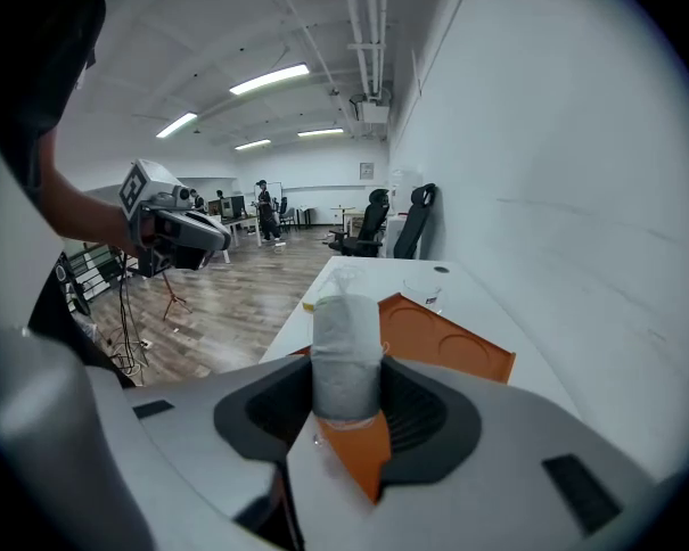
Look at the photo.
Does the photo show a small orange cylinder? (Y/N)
N
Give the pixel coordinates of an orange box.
column 441, row 342
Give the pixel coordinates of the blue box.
blue box not visible
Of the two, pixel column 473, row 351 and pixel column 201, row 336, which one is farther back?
pixel column 201, row 336
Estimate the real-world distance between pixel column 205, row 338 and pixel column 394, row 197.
approx. 2.16 m
